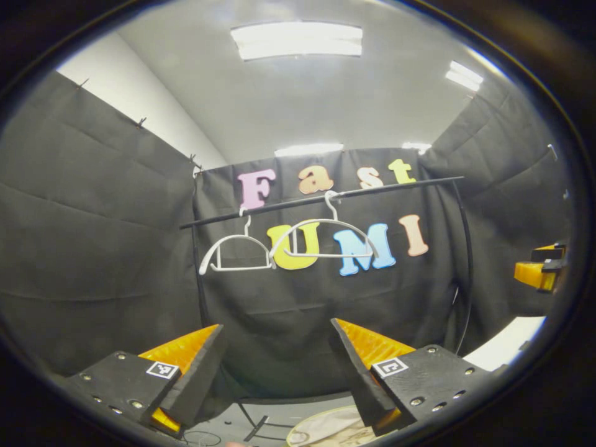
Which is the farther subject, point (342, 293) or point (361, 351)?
point (342, 293)

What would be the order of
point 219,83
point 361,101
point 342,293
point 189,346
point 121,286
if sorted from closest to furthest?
point 189,346, point 121,286, point 342,293, point 219,83, point 361,101

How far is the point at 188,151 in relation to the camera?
1.608m

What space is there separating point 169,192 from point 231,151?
1.844 meters

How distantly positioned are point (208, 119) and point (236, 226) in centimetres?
176.7

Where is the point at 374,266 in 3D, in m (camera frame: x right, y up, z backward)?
(0.448, -0.277, -1.075)

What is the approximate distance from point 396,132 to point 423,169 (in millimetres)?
1568

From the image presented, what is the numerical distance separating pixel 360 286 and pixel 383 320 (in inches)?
11.00

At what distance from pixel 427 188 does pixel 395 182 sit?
242mm

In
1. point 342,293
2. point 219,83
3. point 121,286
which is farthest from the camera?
point 219,83

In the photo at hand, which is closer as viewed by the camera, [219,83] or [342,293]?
[342,293]

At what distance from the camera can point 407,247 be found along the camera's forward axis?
41.76 inches

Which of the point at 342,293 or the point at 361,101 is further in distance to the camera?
the point at 361,101

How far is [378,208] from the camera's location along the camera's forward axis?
1199mm

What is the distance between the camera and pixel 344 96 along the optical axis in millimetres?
1801

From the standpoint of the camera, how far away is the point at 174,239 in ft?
3.267

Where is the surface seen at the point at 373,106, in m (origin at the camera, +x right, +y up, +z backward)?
(0.978, 1.604, -1.908)

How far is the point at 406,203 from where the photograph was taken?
1.164 m

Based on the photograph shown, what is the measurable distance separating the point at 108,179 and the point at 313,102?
2.170 metres

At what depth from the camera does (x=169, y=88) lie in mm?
1325

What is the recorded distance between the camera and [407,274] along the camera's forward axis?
1.002 meters

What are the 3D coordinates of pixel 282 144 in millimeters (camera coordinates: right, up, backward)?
(-188, 1252, -2583)

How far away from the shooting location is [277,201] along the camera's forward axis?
1.300m
